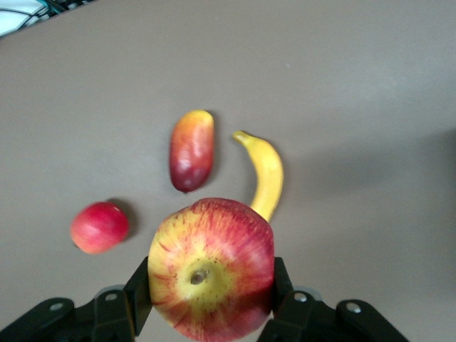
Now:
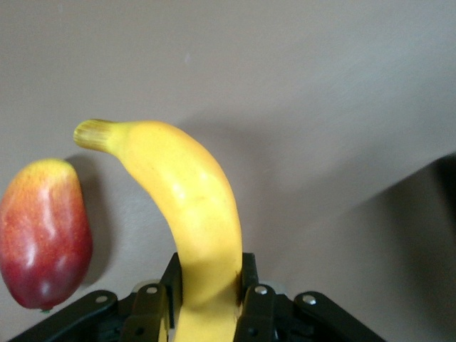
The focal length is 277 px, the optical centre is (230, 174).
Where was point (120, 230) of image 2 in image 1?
[222, 161]
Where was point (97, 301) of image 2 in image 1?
on the gripper
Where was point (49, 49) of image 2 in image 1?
[201, 44]
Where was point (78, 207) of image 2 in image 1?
[208, 142]
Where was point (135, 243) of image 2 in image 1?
[229, 171]
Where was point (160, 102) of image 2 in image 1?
[262, 90]
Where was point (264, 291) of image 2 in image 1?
on the gripper
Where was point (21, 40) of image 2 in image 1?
[185, 35]
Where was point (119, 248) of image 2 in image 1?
[219, 172]
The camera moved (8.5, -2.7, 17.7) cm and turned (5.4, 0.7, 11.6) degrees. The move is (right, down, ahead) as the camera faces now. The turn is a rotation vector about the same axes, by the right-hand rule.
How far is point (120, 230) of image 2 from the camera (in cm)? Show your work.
Same point in image 1: (222, 161)
Lens distortion: small
Without the rotation = (222, 161) rotated by (-5.4, -0.7, -11.6) degrees = (219, 189)
Disparity in x = 219 − 120 = 99 px
Pixels from centre = 219 − 230 = -11 px
Depth = (focal length × move right − pixels from centre × move ahead) ÷ disparity = (277 × 8.5 − (-11) × 17.7) ÷ 99 = (2354.5 − (-194.7)) ÷ 99 = 2549.2 ÷ 99 = 25.7 cm
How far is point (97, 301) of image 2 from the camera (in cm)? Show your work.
Same point in image 1: it moves with the camera, so can't triangulate
Estimated depth ≈ 10.8 cm
